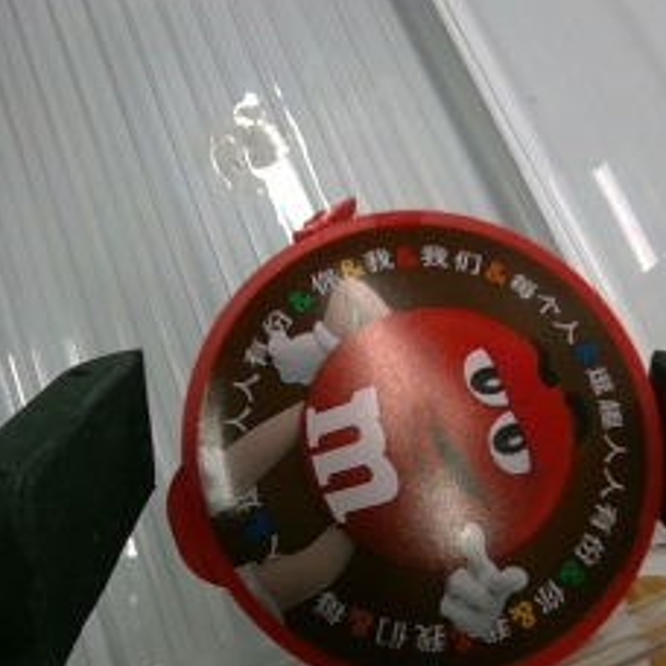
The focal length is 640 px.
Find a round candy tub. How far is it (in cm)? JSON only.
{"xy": [422, 445], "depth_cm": 7.8}
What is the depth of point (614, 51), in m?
0.198
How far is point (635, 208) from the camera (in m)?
0.184
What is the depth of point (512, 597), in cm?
7.6
